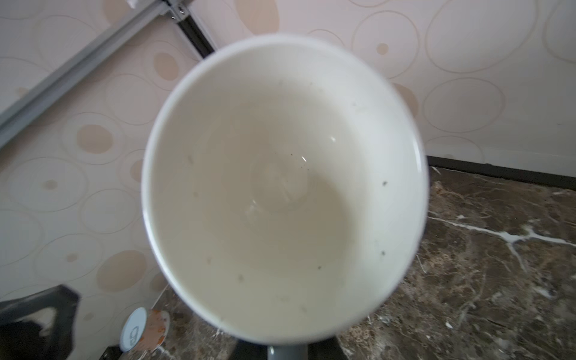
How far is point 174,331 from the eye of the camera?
0.468 m

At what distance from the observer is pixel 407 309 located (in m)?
0.304

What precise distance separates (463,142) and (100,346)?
0.947 metres

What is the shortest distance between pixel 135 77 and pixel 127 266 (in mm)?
442

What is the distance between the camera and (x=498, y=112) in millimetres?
309

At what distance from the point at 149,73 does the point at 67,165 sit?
0.250 m

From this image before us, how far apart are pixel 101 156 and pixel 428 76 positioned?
65.8 centimetres

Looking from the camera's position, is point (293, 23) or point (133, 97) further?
point (133, 97)

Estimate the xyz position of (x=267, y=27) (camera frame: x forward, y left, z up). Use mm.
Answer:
(408, 42, 286)

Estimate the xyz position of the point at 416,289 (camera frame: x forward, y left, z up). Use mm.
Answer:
(311, -199, -162)

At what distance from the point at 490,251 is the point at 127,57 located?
754 millimetres

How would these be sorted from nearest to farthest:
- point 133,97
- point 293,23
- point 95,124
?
1. point 293,23
2. point 95,124
3. point 133,97

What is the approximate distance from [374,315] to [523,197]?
289mm

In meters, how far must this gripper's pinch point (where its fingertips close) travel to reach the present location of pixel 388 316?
0.305

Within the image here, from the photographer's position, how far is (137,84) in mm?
466

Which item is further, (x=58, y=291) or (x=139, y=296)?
(x=139, y=296)

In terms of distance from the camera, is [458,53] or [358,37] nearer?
[458,53]

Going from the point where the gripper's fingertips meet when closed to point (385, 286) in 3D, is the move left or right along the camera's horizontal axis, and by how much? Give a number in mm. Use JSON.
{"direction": "right", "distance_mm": 30}

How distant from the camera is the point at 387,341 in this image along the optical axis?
0.970 ft

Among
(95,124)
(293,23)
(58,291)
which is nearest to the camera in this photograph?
(58,291)

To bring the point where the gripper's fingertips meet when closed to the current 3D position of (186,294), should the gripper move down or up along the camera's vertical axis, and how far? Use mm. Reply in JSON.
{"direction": "up", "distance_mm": 22}

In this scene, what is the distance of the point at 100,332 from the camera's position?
512 mm

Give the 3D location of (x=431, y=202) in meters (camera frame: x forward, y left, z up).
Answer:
(0.366, -0.262, -0.042)

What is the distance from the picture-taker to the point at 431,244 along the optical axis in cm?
33.3

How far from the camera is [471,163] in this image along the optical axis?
385 mm

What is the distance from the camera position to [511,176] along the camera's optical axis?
340 mm

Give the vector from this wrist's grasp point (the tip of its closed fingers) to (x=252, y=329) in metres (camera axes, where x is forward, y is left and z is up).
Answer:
(-0.039, 0.009, 0.012)
